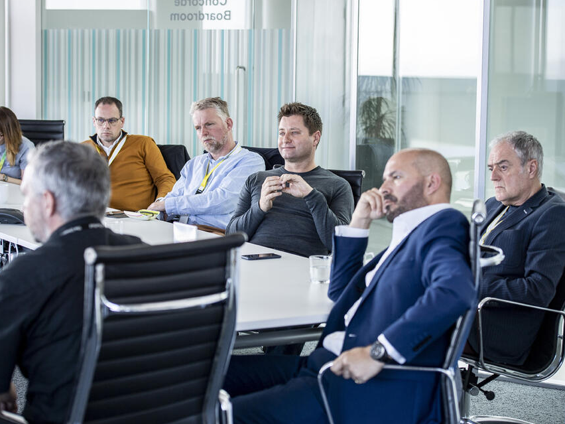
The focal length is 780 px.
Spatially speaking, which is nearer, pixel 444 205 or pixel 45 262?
pixel 45 262

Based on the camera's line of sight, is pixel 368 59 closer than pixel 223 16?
Yes

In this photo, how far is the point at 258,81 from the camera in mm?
6464

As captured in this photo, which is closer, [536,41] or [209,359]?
[209,359]

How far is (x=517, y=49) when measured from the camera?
4.19 meters

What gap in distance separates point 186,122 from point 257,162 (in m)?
2.46

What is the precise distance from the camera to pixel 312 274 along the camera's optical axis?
2707 mm

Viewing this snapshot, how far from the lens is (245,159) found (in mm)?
4602

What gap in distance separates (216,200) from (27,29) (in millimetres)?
4080

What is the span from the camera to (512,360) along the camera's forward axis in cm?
292

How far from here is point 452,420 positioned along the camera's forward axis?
2009 millimetres

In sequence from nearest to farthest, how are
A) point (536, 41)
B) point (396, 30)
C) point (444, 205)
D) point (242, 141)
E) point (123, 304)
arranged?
point (123, 304) < point (444, 205) < point (536, 41) < point (396, 30) < point (242, 141)

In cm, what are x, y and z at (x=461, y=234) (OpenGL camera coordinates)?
(47, -6, -207)

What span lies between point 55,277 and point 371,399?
3.00ft

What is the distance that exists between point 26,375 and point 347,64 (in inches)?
172

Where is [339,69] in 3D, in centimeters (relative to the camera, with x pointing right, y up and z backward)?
(42, 106, -580)

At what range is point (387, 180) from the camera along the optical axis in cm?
235

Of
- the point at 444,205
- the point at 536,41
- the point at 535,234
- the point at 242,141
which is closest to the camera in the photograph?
the point at 444,205

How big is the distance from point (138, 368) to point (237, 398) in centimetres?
63

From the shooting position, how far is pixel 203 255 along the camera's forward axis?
1.63 meters

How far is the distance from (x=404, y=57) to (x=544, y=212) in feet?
7.78

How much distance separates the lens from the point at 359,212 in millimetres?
2470

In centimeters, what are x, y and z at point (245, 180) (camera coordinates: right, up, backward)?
(-20, 17, -429)
